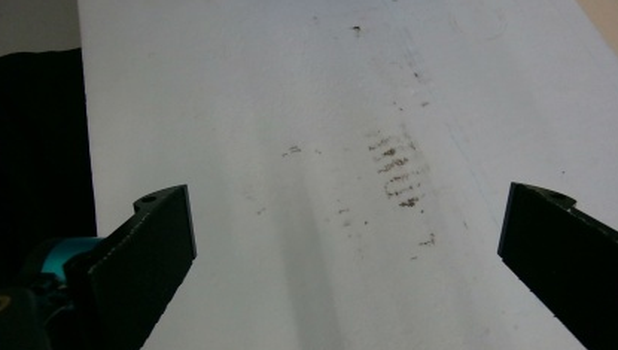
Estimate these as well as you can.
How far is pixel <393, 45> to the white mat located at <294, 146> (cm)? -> 14.6 cm.
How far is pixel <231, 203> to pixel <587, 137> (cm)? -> 32.0 cm.
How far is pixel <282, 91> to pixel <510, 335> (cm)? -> 26.3 cm.
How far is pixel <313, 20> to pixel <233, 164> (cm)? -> 17.0 cm.
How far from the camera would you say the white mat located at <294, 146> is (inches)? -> 10.8 in.
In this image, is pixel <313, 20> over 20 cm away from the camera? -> Yes.
